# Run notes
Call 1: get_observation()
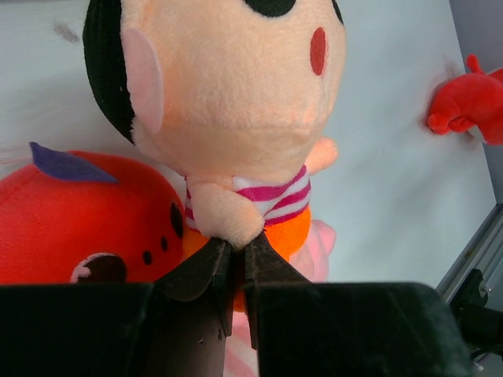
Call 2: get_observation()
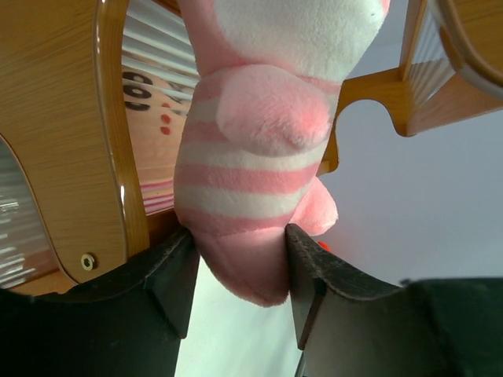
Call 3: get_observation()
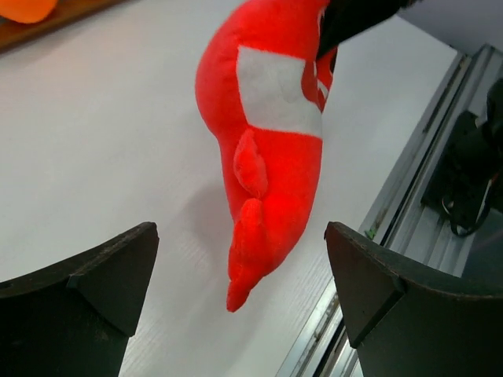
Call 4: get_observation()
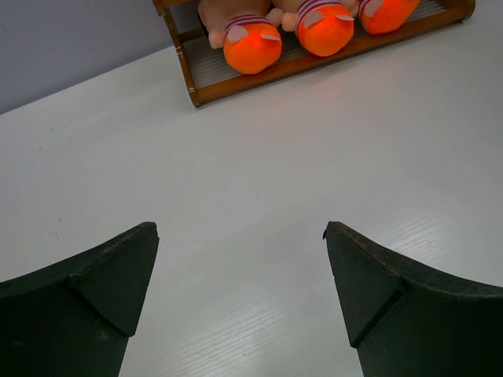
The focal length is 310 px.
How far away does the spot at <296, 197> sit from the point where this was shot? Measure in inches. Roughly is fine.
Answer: 16 inches.
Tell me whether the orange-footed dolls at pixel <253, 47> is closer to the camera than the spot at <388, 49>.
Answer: yes
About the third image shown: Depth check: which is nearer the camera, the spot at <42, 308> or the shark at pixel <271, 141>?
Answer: The spot at <42, 308> is closer to the camera.
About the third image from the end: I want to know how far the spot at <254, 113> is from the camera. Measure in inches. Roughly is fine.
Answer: Close to 4 inches.
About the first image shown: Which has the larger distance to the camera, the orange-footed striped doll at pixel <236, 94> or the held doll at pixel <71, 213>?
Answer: That would be the held doll.
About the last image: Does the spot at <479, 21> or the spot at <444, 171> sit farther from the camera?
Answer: My answer is the spot at <479, 21>.
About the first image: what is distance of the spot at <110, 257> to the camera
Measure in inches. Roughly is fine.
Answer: Around 5 inches.
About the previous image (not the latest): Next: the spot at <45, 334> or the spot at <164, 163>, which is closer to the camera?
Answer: The nearer one is the spot at <45, 334>.
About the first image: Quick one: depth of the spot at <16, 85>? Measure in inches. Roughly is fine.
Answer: I'd say 8 inches.
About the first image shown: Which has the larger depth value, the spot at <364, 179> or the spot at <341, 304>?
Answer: The spot at <364, 179> is further away.
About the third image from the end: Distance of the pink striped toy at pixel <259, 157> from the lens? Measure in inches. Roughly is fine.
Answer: 4 inches, roughly.
